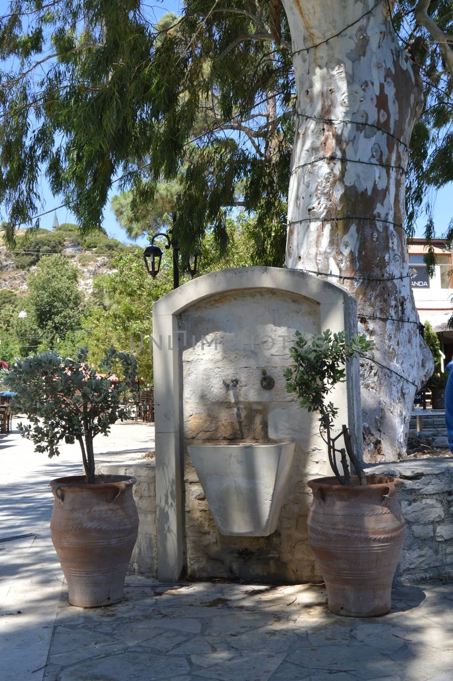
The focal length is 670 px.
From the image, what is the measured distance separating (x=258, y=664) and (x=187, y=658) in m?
0.34

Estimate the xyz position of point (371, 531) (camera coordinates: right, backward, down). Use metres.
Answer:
(0.76, -3.52, 1.01)

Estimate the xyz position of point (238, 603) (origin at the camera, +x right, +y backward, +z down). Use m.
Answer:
(0.07, -3.96, 1.56)

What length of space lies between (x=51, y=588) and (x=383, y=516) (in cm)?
230

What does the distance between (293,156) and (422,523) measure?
12.6 ft

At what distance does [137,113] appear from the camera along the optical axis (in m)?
7.91

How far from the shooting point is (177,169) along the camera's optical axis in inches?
347

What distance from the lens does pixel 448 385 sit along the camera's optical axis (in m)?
4.35

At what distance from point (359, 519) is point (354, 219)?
317 cm

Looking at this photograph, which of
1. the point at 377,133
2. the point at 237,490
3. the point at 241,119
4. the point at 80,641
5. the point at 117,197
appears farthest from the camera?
the point at 117,197

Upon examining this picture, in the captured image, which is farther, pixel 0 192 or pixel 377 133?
pixel 0 192

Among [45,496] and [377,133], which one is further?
[45,496]

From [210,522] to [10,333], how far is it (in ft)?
200

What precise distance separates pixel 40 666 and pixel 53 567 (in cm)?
199

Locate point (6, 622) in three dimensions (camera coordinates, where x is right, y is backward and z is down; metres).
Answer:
(-1.24, -3.75, 1.59)

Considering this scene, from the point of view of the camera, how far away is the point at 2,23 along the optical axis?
29.4 feet

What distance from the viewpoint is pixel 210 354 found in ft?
15.2

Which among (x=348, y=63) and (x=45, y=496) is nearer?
(x=348, y=63)

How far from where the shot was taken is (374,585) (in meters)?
3.59

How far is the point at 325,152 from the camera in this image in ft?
20.1

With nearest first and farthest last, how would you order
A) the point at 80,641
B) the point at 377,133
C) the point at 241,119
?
the point at 80,641 < the point at 377,133 < the point at 241,119

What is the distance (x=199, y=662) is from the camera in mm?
3084

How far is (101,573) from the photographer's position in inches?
153
